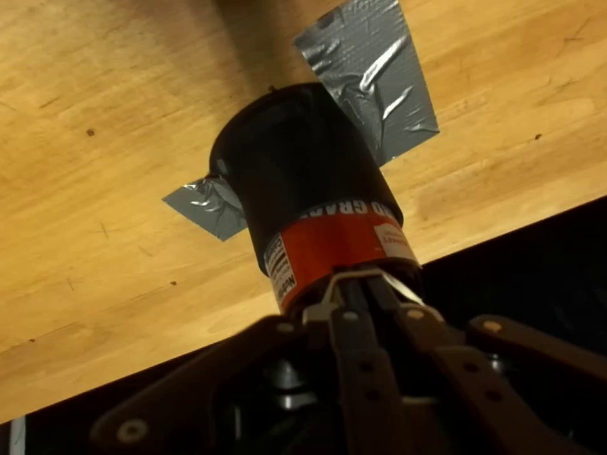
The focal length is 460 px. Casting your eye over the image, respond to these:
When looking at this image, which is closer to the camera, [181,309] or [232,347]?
[232,347]

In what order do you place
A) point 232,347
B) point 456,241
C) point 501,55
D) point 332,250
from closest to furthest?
point 232,347, point 332,250, point 501,55, point 456,241

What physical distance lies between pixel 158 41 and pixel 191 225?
0.143m

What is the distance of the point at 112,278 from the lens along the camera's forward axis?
343mm

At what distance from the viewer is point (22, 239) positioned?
0.279 meters

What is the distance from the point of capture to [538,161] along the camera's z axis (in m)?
0.387

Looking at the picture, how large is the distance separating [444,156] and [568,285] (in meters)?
0.469

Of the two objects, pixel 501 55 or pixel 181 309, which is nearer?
pixel 501 55

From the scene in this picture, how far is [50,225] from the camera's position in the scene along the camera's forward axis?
0.276 metres

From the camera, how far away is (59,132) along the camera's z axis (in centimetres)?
22.4

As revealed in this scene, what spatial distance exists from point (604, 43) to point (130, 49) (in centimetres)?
27.5

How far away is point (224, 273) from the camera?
1.268 feet

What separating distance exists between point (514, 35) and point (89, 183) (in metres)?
0.251

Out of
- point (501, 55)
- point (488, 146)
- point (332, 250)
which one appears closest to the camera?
point (332, 250)

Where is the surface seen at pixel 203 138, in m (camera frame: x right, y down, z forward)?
(-0.056, -0.050, 0.256)

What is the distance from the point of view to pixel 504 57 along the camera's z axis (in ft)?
0.910

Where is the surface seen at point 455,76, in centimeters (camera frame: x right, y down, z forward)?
(8.8, -8.8, 27.8)

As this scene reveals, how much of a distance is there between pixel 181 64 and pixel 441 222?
289 mm

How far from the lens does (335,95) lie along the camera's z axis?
0.255 m

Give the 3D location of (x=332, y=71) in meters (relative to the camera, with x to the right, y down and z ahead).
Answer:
(0.015, -0.082, 0.244)

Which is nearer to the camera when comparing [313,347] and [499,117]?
[313,347]

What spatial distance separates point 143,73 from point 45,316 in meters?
0.243
